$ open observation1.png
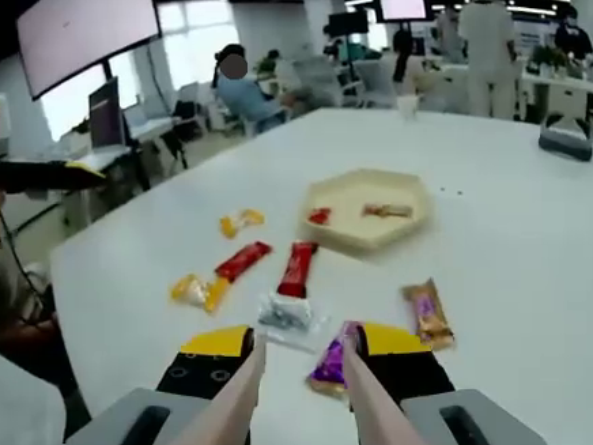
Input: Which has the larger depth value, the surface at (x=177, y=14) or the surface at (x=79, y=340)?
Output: surface at (x=177, y=14)
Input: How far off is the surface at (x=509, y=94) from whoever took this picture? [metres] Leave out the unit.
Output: 1.61
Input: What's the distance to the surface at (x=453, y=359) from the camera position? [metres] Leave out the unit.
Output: 0.22
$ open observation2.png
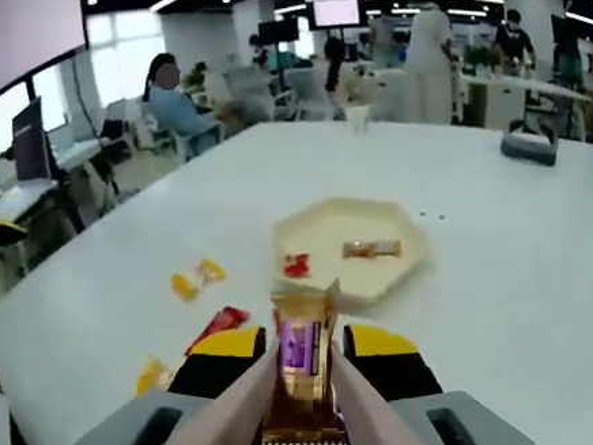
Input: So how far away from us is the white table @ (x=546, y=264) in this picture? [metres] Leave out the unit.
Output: 0.29
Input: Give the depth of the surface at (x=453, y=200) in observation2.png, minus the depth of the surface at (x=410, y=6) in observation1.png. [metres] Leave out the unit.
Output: -1.62
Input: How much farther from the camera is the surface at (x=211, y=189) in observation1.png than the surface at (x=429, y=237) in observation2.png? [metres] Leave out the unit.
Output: 0.26
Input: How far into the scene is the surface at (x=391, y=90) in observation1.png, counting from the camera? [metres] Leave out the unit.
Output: 2.08
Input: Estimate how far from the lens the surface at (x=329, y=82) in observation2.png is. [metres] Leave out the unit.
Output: 2.11
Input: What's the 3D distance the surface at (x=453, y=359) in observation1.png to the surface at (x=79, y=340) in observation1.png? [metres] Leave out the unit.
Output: 0.46
